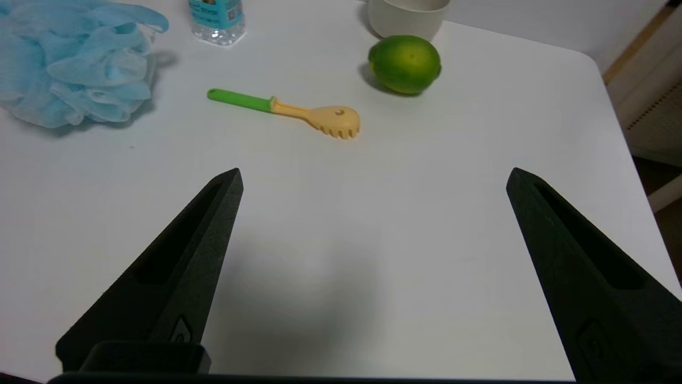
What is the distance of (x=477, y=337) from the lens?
272mm

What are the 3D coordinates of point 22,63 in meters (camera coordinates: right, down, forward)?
(-0.264, -0.109, 0.283)

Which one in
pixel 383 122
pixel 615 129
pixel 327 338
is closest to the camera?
pixel 327 338

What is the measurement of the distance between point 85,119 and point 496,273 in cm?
42.6

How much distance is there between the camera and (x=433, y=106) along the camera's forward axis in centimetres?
43.7

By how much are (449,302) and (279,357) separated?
141 mm

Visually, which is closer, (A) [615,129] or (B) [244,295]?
(B) [244,295]

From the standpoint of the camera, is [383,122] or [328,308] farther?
[383,122]

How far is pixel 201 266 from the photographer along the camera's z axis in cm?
9.1

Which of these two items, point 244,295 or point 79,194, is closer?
point 244,295

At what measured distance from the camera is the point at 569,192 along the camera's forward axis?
381 mm

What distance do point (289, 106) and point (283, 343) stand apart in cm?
24.9

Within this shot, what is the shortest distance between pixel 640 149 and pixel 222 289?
1.944 metres

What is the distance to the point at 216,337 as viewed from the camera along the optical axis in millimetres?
245

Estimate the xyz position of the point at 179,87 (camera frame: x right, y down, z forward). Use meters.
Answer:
(-0.189, -0.125, 0.396)

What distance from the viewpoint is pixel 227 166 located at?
338 mm

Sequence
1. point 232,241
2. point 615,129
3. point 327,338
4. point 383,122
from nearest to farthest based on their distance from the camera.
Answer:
point 327,338 < point 232,241 < point 383,122 < point 615,129

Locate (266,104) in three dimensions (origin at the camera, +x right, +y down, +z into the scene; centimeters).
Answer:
(-8.6, -10.2, 38.5)

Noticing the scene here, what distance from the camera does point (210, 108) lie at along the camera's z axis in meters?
0.383

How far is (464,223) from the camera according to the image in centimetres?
33.7

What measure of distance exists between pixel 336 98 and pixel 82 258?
29.8 centimetres

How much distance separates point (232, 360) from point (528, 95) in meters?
0.483

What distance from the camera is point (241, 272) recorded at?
0.276 meters
